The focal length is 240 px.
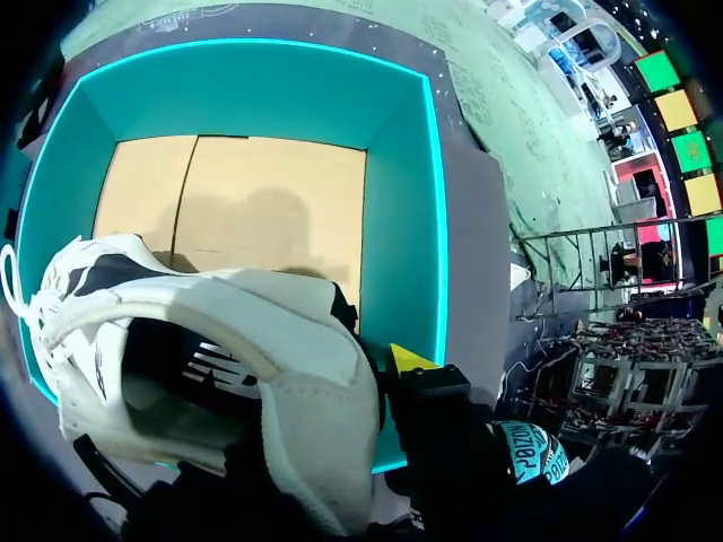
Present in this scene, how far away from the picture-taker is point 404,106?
18.2 cm

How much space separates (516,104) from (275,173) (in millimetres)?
2970

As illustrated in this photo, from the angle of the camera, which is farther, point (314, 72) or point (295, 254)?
point (295, 254)

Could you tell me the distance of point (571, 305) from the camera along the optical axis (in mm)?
1769

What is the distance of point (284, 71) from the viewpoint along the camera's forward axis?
0.14 m

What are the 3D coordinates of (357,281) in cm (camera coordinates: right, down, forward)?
(-1.0, 2.3, 25.9)

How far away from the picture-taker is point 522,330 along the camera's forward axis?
1.48 m

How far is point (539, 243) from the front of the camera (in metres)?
1.49

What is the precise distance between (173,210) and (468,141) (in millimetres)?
1800

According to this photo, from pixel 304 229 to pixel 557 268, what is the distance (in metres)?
2.33

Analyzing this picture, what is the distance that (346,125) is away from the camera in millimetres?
225

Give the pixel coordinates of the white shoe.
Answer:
(261, 328)

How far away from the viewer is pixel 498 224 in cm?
36.4

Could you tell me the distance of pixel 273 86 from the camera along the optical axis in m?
0.16

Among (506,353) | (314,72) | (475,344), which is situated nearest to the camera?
(314,72)

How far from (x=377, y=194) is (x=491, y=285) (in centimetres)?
24.3

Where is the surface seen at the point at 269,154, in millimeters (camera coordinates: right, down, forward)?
(-108, -119, 234)

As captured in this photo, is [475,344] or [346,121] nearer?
[346,121]
